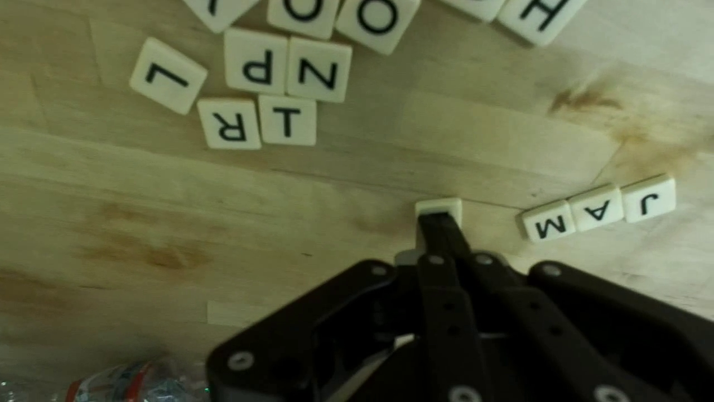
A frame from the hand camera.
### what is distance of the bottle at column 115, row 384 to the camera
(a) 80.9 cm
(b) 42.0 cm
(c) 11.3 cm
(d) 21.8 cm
(d)

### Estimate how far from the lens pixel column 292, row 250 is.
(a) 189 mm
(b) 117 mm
(a)

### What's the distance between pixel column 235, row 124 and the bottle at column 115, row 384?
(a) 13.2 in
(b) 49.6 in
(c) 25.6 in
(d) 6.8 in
(d)

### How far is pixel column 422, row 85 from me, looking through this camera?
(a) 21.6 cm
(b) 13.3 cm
(b)

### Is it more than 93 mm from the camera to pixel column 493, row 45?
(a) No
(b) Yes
(b)

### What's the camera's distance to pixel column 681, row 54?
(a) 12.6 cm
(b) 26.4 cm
(a)

